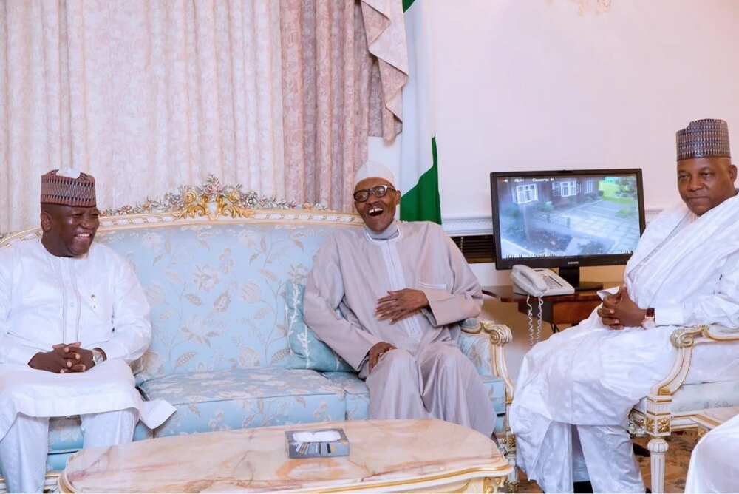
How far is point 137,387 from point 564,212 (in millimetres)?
2573

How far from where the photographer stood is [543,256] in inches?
183

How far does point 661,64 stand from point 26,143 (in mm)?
3994

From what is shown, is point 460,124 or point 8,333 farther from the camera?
point 460,124

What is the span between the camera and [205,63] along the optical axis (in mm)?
4355

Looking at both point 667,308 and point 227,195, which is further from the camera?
point 227,195

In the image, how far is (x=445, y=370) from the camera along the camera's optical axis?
3475 mm

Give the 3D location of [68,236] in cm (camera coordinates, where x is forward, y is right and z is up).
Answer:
(339, -126, 4)

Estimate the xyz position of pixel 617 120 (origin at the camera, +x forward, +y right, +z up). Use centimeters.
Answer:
(537, 164, 84)

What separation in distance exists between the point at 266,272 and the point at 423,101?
58.5 inches

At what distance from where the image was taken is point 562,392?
11.1 feet

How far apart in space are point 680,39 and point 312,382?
3647 mm

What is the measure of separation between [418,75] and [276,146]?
3.17ft

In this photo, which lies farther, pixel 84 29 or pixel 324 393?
pixel 84 29

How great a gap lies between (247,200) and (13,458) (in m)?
1.74

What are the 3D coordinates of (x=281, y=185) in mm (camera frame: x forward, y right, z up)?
(4562, -498, 348)

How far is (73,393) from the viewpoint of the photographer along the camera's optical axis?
294 cm

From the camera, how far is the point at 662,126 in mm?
5430

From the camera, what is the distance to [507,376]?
11.8ft

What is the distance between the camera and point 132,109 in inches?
169

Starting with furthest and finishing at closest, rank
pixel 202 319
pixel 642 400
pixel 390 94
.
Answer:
pixel 390 94
pixel 202 319
pixel 642 400

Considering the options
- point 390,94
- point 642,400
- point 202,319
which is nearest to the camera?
point 642,400

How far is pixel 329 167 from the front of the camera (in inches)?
181
